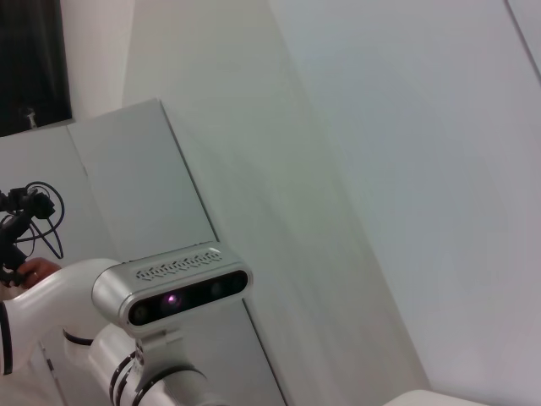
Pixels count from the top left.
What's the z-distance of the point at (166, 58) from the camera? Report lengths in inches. About 55.5 inches
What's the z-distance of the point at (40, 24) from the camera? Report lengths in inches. About 95.5 inches
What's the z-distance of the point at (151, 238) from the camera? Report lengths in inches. About 61.1 inches
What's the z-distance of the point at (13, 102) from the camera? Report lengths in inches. About 103.1 inches
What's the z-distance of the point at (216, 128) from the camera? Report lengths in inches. About 51.4 inches
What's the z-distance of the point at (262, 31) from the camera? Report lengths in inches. About 37.4 inches
